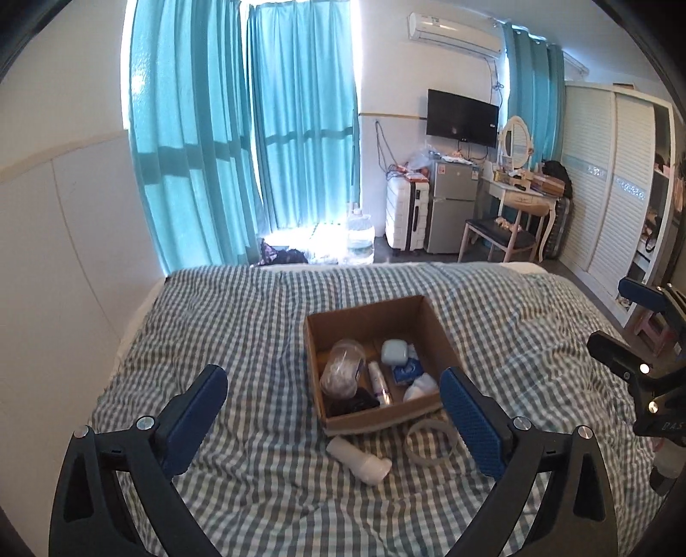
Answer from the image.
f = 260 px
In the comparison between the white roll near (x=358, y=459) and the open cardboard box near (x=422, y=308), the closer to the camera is the white roll.
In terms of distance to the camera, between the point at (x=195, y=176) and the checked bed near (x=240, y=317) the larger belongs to the point at (x=195, y=176).
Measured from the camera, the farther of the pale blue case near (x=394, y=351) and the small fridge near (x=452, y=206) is the small fridge.
